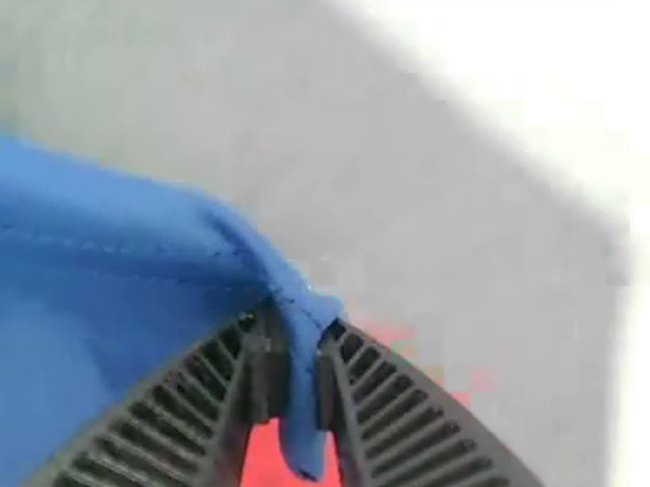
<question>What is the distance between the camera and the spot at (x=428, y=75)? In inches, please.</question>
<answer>about 24.1 inches</answer>
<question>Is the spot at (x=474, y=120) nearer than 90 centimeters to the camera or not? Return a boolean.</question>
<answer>true</answer>
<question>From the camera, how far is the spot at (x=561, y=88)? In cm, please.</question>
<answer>about 60.9 centimeters</answer>
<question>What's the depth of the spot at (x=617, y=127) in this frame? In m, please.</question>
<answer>about 0.635 meters</answer>
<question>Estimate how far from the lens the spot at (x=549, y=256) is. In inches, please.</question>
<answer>about 25.7 inches</answer>
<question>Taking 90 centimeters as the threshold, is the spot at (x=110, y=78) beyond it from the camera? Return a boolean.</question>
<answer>false</answer>
